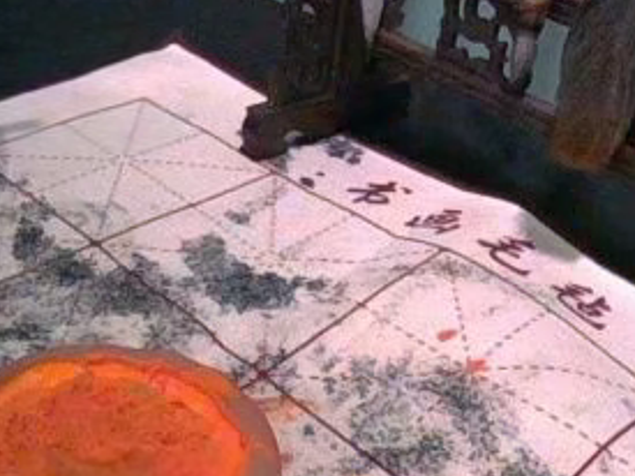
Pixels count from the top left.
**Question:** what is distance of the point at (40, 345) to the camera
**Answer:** ~12.2 inches

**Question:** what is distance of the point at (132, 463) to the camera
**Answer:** ~9.8 inches

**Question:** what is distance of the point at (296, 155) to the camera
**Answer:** ~17.1 inches

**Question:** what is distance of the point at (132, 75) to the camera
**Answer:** ~19.6 inches

